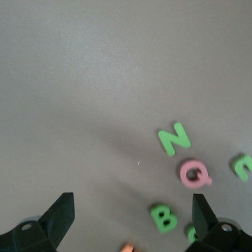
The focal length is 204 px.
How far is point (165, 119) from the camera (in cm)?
24.3
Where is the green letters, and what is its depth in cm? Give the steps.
Location: (174, 138)
Opposite edges: (162, 145), (186, 133)
Span in the image = sqrt((186 - 162)^2 + (145 - 133)^2) = 27 px
Physical span: about 3.1 cm
Depth = focal length * physical span / span in the image = 204 * 3.1 / 27 = 23.4 cm
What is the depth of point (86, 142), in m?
0.248
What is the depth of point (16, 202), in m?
0.257
